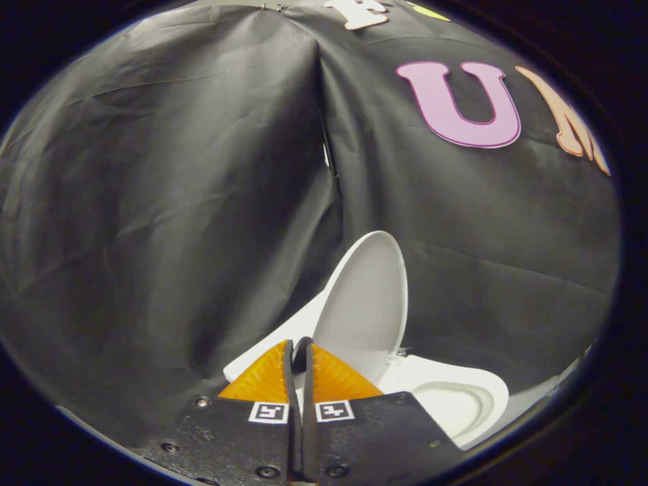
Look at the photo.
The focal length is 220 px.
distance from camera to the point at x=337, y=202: 21.1 in.
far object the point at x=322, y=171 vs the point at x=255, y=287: The point at x=322, y=171.
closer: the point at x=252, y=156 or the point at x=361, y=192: The point at x=252, y=156.
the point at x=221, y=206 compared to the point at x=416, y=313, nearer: The point at x=221, y=206.
